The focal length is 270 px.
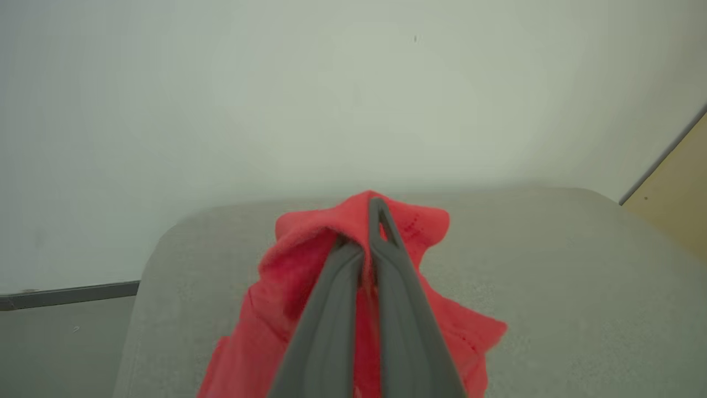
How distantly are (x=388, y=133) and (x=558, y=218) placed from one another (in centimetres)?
29.3

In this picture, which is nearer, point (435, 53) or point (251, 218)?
point (251, 218)

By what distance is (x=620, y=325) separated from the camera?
0.265 meters

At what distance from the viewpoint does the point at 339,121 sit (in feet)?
1.383

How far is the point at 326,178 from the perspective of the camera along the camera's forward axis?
0.490 metres

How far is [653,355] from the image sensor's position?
9.59 inches

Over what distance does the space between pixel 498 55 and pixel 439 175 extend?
207mm

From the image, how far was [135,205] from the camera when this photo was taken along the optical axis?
1.487ft

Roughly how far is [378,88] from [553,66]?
280 millimetres

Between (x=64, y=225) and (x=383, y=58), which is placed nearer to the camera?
(x=383, y=58)

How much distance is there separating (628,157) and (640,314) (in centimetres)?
46.7

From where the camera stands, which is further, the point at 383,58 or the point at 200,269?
the point at 383,58

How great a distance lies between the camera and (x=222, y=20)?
307 mm

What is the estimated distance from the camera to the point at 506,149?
0.503 metres

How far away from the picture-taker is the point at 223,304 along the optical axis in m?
0.227

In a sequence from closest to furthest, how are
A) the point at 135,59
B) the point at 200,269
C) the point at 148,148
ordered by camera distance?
the point at 200,269 → the point at 135,59 → the point at 148,148

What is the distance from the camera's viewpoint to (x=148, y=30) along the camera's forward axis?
0.980 ft

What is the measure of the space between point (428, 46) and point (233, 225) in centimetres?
34.2

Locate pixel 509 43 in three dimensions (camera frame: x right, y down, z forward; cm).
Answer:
(22.4, -25.2, 37.9)

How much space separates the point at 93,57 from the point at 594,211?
0.751m

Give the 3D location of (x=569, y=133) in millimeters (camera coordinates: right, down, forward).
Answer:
(409, -163, 500)

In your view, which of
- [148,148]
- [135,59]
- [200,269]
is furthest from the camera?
[148,148]

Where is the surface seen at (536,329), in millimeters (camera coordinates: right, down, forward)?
(170, 100, 246)
